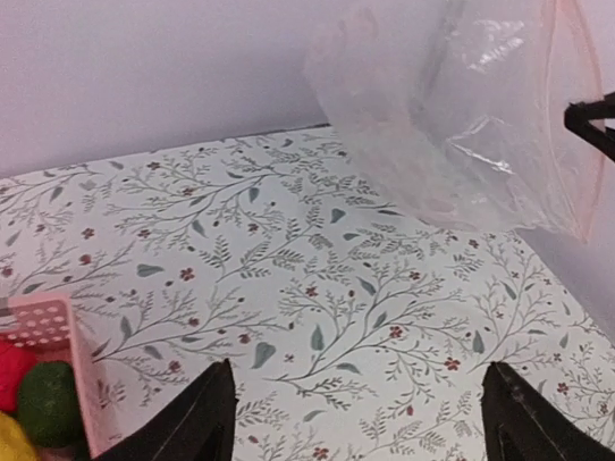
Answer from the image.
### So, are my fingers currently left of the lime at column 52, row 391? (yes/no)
No

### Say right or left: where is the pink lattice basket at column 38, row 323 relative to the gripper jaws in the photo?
left

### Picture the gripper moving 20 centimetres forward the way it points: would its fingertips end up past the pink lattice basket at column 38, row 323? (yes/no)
Yes

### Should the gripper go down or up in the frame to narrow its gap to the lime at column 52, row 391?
down

